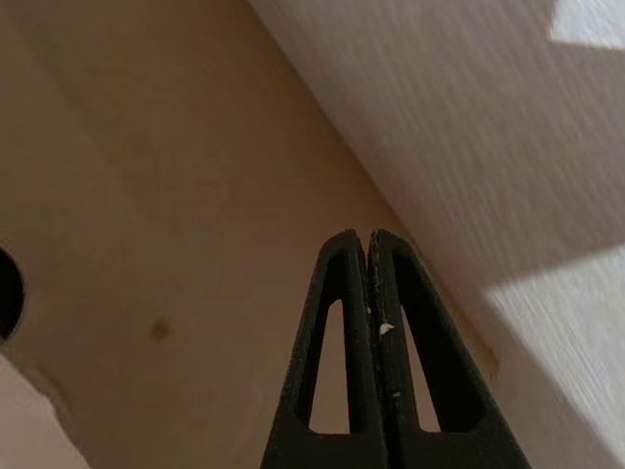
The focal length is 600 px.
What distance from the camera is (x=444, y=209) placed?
0.237m

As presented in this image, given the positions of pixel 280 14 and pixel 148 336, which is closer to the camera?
pixel 148 336

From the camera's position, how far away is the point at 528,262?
23.2cm

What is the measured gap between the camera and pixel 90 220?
0.146 metres

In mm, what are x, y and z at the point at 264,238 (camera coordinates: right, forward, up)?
(-14, 183, -2)

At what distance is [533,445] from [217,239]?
20.4 cm

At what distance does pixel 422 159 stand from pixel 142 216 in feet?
0.377

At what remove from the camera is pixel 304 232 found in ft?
0.646

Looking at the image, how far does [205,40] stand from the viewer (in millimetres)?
196

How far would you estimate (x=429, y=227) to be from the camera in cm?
24.6

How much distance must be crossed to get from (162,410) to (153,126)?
0.077 metres

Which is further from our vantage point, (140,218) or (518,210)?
(518,210)

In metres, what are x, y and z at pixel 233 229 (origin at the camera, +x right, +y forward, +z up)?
(-0.023, 0.176, 0.001)

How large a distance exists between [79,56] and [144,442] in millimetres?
99

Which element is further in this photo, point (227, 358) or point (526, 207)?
point (526, 207)

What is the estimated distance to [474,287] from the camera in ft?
0.824

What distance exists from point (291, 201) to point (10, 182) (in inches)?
3.50

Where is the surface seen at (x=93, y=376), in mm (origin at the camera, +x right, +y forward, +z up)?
(-50, 137, -33)

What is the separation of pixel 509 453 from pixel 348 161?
0.555 ft

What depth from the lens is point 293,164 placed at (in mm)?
208

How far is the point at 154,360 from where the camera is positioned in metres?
0.147
